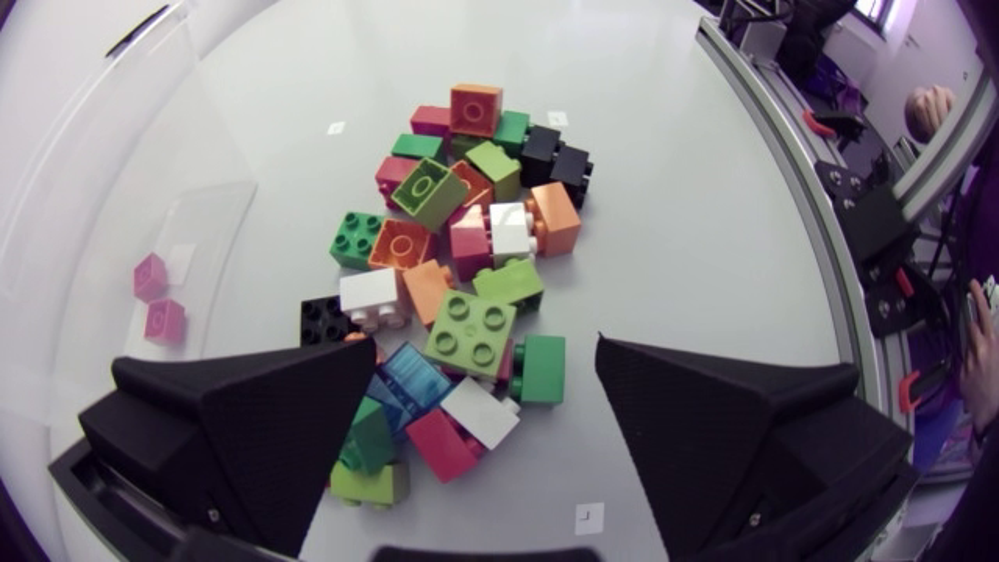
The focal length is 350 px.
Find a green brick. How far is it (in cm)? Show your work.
Location: (465, 342)
Edges: (458, 369), (480, 299)
Span in the image = sqrt((480 - 458)^2 + (369 - 299)^2) = 73 px
True span: about 3.1 cm
Distance from the camera = focal length * true span / span in the image = 350 * 3.1 / 73 = 14.9 cm
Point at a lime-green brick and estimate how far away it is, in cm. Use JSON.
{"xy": [431, 192], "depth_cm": 18.0}
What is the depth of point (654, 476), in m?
0.064
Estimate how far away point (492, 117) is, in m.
0.219
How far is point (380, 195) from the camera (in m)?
0.246
